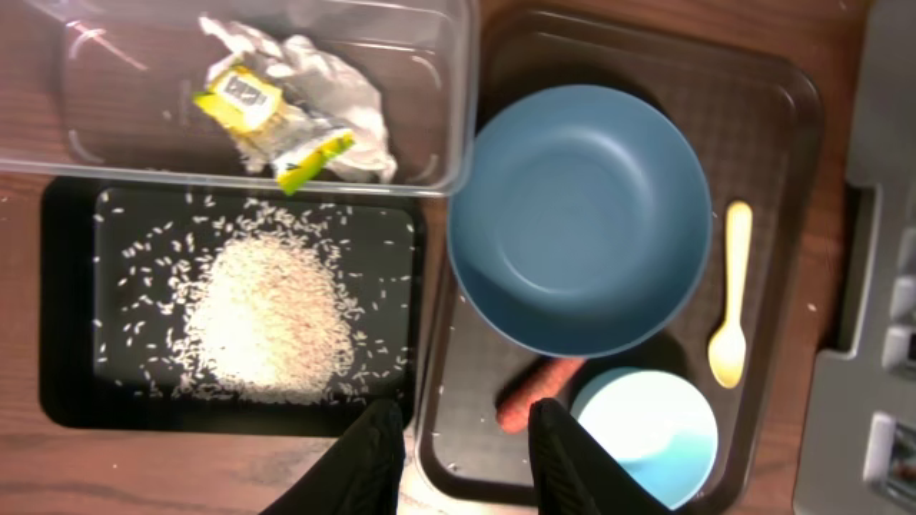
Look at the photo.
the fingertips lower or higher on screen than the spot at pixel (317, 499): Higher.
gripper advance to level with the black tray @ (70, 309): 22 centimetres.
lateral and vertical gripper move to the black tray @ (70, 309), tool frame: 29 centimetres left and 12 centimetres down.
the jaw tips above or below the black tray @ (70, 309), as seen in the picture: Below.
